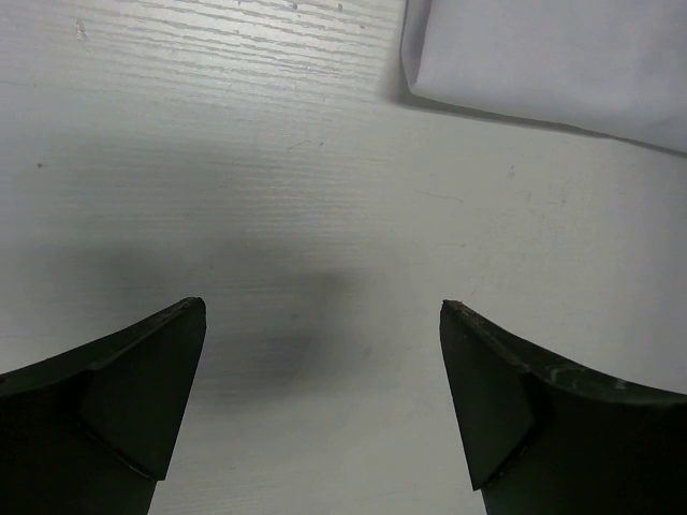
Operator: quick check: point [580, 171] or point [38, 355] closer to cam? Reply in plain English.
Robot: For point [580, 171] versus point [38, 355], closer to the camera is point [38, 355].
Operator: does point [187, 393] sit closer to the lens than point [118, 54] does
(yes/no)
Robot: Yes
Operator: Could you work out the distance between point [71, 314] and point [38, 355]? Reply in plain English.
Robot: A string stretched from point [71, 314] to point [38, 355] would measure 2.4 cm.
Operator: Give me the direct distance from point [528, 40] to point [187, 393]. Reply in plain English.
Robot: In the real scene, point [528, 40] and point [187, 393] are separated by 21.1 cm, point to point.
Operator: Point [71, 314] is how far from the camera? Reply in plain English.
Robot: Measured from the camera, point [71, 314] is 18.1 cm away.
Operator: So how far away from us is point [528, 40] in this picture? Reply in plain English.
Robot: Seen from the camera, point [528, 40] lies at a depth of 19.6 cm.
Operator: What's the z-distance of point [88, 330] from the camera? Reply in plain English.
Robot: The camera's distance to point [88, 330] comes out to 18.6 cm.
